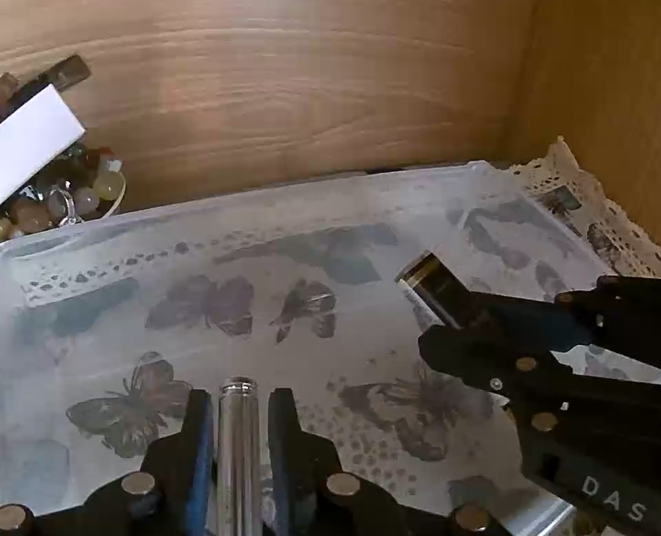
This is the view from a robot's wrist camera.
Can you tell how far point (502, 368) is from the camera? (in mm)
131 millimetres
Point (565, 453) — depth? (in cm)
8.4 centimetres
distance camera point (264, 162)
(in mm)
328 millimetres
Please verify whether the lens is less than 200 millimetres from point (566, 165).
No
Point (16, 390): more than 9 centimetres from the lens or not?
Yes
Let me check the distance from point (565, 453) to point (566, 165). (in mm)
365 millimetres
